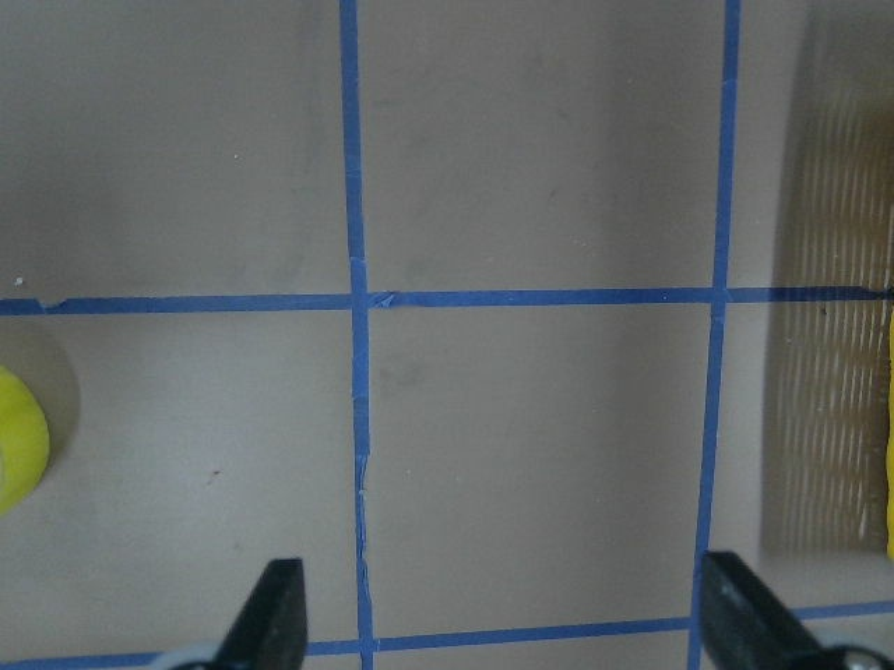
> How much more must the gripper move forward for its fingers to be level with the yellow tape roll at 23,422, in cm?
21.5 cm
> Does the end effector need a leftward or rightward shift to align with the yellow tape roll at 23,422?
Left
